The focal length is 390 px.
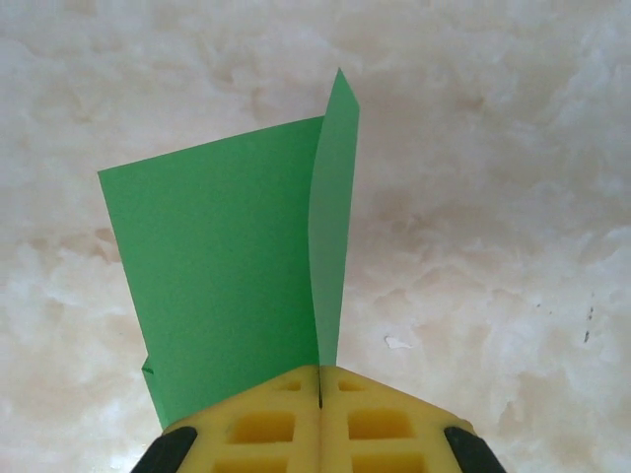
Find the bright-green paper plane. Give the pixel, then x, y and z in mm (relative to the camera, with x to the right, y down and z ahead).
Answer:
(228, 267), at (-25, 8, 110)

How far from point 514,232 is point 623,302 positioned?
0.254ft

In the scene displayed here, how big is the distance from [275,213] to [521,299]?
182 millimetres

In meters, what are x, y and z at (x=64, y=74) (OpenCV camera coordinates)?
(-0.150, -0.099, 0.229)

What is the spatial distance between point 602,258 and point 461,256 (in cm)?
8.7

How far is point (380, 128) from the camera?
23.3cm

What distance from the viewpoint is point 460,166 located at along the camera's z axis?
23.3 centimetres

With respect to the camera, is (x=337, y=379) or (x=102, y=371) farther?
(x=102, y=371)

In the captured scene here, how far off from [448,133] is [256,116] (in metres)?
0.116

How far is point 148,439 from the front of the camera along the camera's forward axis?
0.687 feet

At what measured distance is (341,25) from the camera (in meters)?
0.239

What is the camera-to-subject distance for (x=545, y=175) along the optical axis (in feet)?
0.770

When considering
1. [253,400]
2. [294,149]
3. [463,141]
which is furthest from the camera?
[463,141]

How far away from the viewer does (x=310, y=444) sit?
0.198ft

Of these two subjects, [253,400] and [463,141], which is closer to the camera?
[253,400]

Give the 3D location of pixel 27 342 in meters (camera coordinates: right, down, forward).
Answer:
(-0.160, 0.056, 0.212)

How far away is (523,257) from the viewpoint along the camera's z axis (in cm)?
22.9

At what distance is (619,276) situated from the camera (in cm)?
23.0
